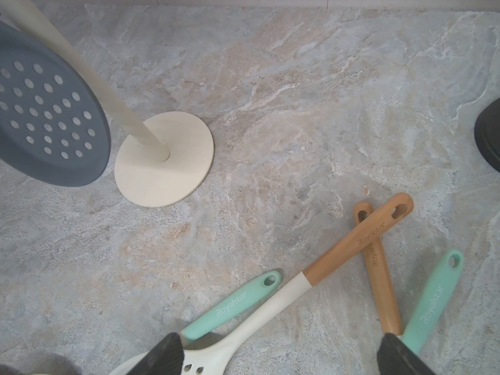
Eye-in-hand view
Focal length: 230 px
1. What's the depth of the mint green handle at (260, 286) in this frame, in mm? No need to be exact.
246 mm
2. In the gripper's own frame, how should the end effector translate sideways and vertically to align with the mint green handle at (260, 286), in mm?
21 mm to the left, 89 mm down
